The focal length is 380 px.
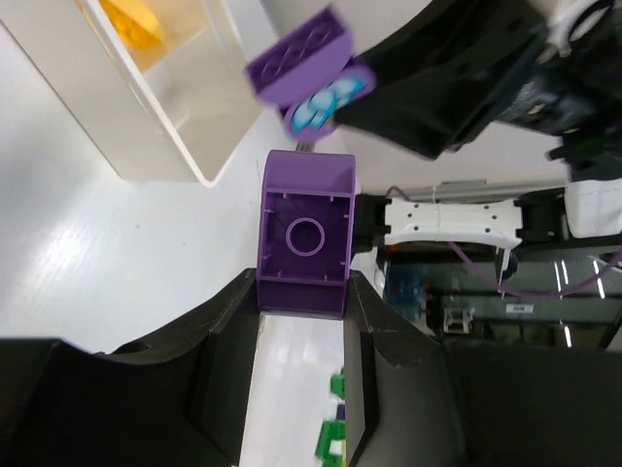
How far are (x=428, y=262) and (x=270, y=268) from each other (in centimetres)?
424.2

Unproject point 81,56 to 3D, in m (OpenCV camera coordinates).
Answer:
(-0.153, -0.120, 0.252)

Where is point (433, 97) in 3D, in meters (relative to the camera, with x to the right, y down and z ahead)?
(0.078, -0.089, 0.243)

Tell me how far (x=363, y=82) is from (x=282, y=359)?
0.45 m

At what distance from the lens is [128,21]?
0.32 m

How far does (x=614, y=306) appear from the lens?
4.22 m

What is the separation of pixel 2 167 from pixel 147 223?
0.12m

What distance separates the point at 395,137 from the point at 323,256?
158 mm

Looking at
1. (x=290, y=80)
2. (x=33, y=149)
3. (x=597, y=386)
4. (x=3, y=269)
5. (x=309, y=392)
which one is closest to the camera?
(x=597, y=386)

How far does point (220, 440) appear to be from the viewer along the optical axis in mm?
88

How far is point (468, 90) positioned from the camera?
239 millimetres

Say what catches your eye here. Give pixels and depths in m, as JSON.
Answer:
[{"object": "hollow purple brick", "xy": [303, 231], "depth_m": 0.132}]

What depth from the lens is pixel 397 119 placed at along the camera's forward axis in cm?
25.3

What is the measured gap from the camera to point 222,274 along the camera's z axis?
1.517ft

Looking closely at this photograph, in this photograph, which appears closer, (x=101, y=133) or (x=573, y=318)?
(x=101, y=133)

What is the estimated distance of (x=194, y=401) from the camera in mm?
70

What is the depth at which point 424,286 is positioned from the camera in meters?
4.36

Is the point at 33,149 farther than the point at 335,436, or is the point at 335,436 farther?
the point at 335,436
